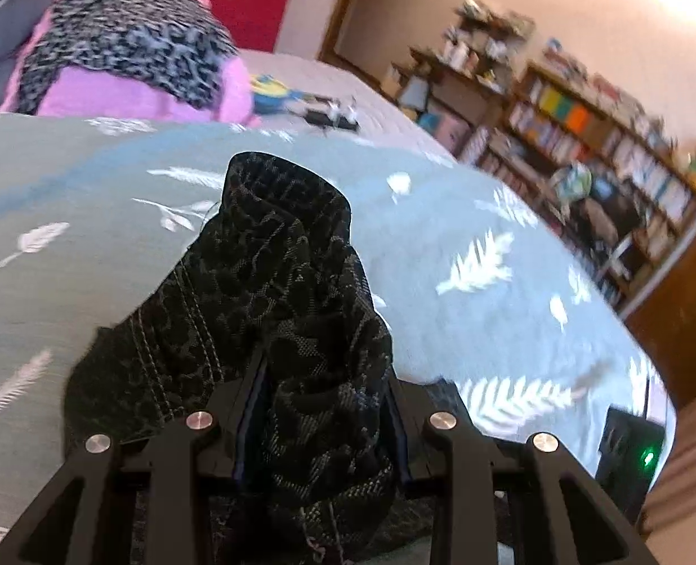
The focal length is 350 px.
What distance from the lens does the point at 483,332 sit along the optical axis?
1.588 feet

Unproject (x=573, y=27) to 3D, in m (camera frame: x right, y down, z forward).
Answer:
(1.812, -1.922, 1.700)

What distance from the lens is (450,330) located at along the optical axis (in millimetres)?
464

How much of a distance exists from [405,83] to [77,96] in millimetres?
3270

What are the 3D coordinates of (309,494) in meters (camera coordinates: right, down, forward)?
(-0.010, 0.060, 0.085)

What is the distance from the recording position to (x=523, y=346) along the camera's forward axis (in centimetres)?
49.1

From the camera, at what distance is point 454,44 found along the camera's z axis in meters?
2.596

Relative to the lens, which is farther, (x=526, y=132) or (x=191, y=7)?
(x=526, y=132)

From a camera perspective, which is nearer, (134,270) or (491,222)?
(134,270)

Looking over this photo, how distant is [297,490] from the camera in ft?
0.278

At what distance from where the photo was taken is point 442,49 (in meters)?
2.875

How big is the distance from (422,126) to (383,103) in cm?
133.8

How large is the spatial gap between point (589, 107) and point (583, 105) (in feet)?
0.282

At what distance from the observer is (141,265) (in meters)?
0.349

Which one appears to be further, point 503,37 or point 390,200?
point 503,37

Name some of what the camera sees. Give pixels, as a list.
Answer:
- dark patterned pants (270, 322)

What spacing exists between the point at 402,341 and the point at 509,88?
109.16 inches

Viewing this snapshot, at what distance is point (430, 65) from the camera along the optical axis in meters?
2.857
